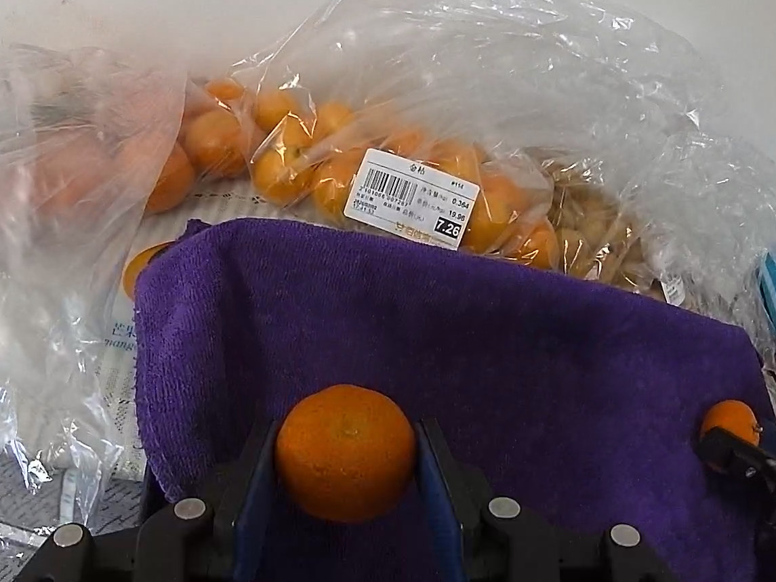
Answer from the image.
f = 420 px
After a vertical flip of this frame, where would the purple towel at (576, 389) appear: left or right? right
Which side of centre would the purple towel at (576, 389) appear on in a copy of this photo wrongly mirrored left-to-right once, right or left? left
